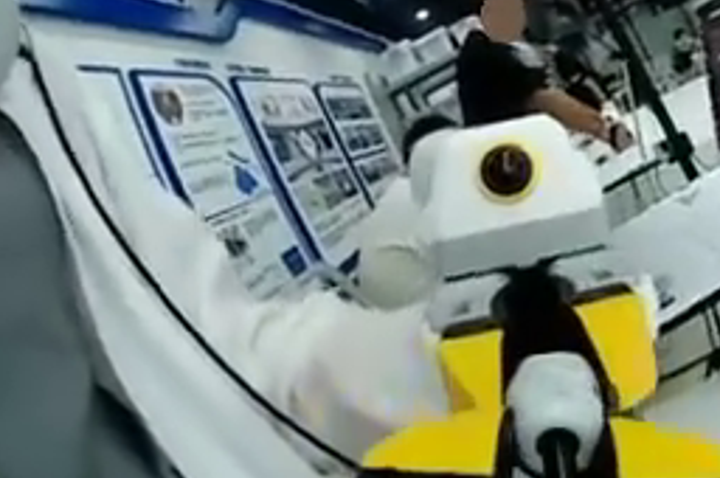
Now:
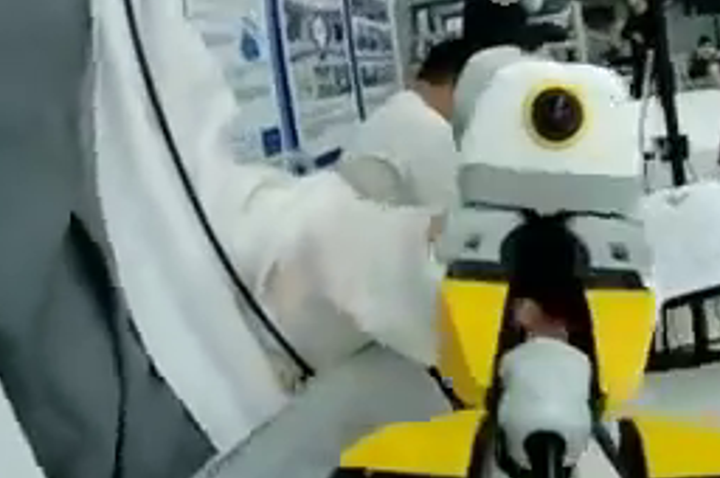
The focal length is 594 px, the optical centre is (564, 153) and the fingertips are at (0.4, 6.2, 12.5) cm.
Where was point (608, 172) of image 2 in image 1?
[571, 210]
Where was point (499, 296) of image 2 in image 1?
[495, 343]
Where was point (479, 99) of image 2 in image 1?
[433, 179]
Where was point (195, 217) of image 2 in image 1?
[211, 361]
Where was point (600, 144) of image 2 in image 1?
[555, 186]
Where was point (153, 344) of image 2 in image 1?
out of view
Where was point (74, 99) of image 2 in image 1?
[65, 282]
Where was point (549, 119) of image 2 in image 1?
[502, 176]
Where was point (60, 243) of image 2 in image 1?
[87, 414]
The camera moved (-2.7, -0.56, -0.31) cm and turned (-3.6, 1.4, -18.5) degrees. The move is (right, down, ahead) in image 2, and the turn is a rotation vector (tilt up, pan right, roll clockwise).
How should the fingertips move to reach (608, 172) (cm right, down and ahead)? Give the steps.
Same point in image 1: (571, 210)
Lens distortion: small
Without the rotation = (571, 210) rotated by (3.6, -1.4, 18.5) degrees = (544, 170)
Parallax in x = 544 − 608 = -64 px
Pixels from centre = 544 − 564 = -20 px
Depth = (focal length × move right − pixels from centre × move ahead) ÷ parallax = (594 × (-2.7) − (-20) × (-0.31)) ÷ (-64) = (-1603.8 − 6.2) ÷ (-64) = -1610 ÷ (-64) = 25.2 cm
Right of the camera = (x − centre x) × depth ÷ focal length = (608 − 564) × 25.2 ÷ 594 = 1.9 cm
Down from the camera = (y − centre y) × depth ÷ focal length = (172 − 153) × 25.2 ÷ 594 = 0.8 cm
Offset = (right, down, depth) − fingertips = (1.9, 0.8, 25.2) − (0.4, 6.2, 12.5) = (1.5, -5.4, 12.7) cm
If I closed now, would that point be between the fingertips? no
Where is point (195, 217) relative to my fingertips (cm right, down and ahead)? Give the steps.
Same point in image 1: (211, 361)
Lens distortion: too large to triangulate
Depth by eye ≈ 27.5 cm
Right of the camera ≈ -19.9 cm
Down from the camera ≈ 3.5 cm
Offset = (right, down, depth) − fingertips = (-19.9, 3.5, 27.5) − (0.4, 6.2, 12.5) = (-20.3, -2.7, 15.0) cm
If I closed now, would that point be between the fingertips? no
